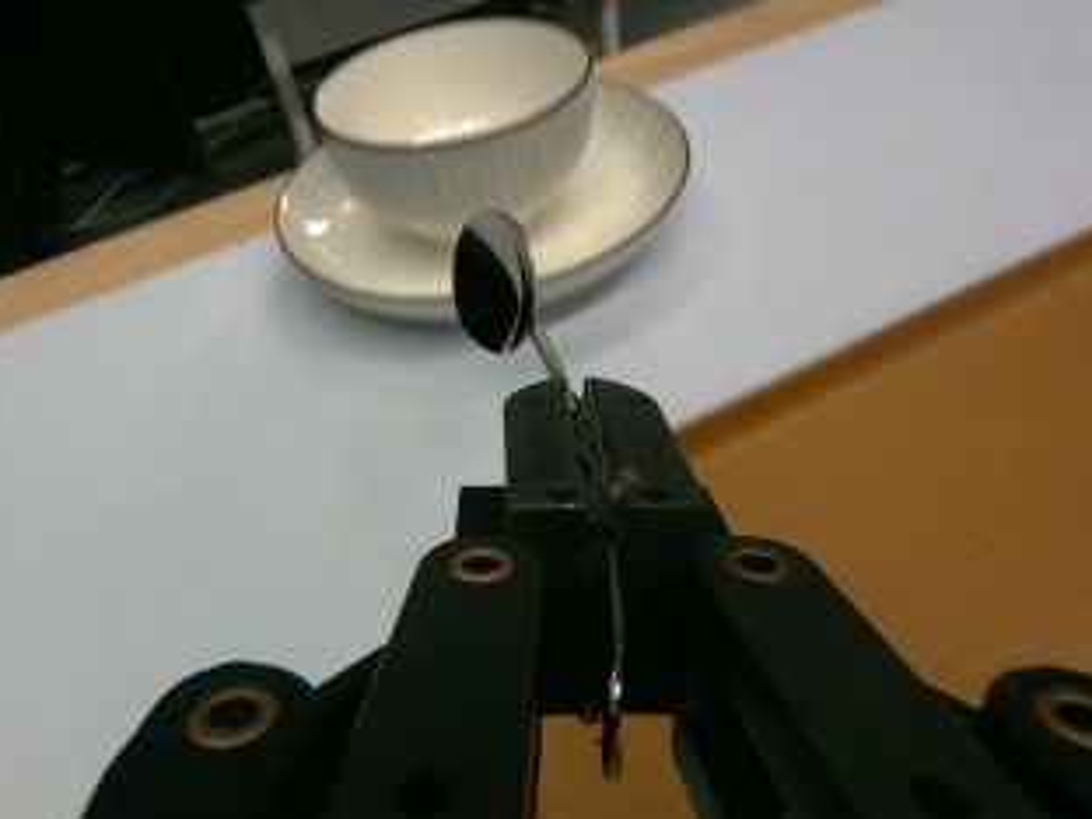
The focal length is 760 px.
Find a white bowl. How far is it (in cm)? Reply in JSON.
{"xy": [456, 110], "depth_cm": 34.7}
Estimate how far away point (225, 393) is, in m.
0.306
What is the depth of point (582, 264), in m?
0.274
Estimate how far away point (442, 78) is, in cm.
34.3
